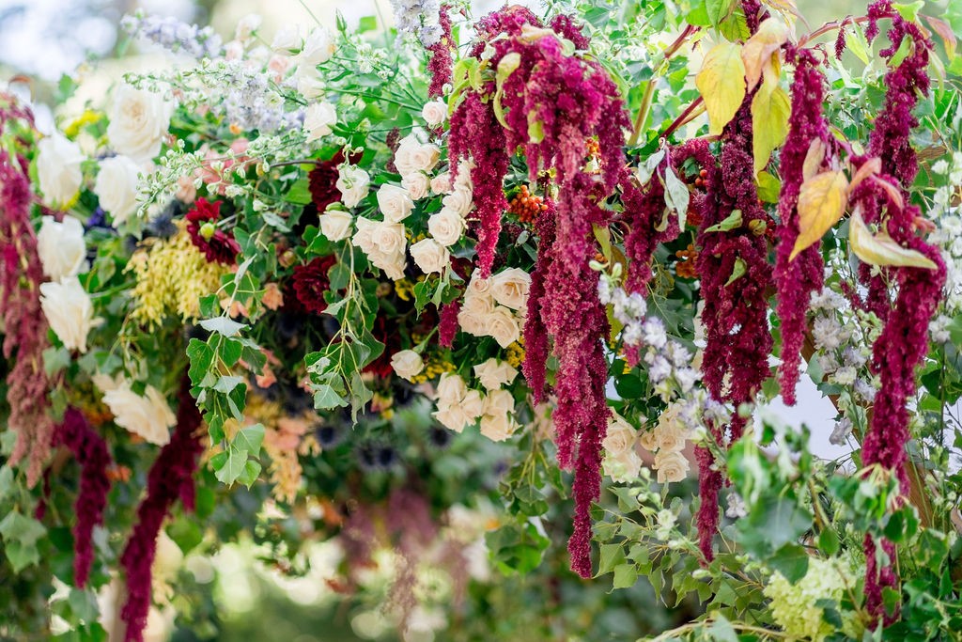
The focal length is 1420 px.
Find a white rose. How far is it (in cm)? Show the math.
Position in the image: (138, 122)
Endpoints: (137, 162), (139, 89)
Apparent size = √((139 - 137)² + (162 - 89)²) = 73 px
Physical size ≈ 7.3 cm
Distance from the camera = focal length · physical size / apparent size = 1420 · 7.3 / 73 = 142.0 cm
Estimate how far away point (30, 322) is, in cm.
148.9
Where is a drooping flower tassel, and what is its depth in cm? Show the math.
Position in the image: (792, 176)
Endpoints: (789, 404), (806, 49)
Apparent size = √((806 - 789)² + (404 - 49)²) = 355 px
Physical size ≈ 23.7 cm
Distance from the camera = focal length · physical size / apparent size = 1420 · 23.7 / 355 = 94.8 cm
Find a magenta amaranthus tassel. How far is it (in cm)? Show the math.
Position in the image: (561, 275)
Endpoints: (526, 9), (588, 575)
Apparent size = √((588 - 526)² + (575 - 9)²) = 569 px
Physical size ≈ 40.4 cm
Distance from the camera = focal length · physical size / apparent size = 1420 · 40.4 / 569 = 100.8 cm
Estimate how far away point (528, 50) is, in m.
0.995
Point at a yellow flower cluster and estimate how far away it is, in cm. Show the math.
Position in the image: (171, 279)
Endpoints: (135, 321), (197, 249)
Apparent size = √((197 - 135)² + (321 - 249)²) = 95 px
Physical size ≈ 9.3 cm
Distance from the camera = focal length · physical size / apparent size = 1420 · 9.3 / 95 = 139.0 cm
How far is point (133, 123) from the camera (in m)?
1.443
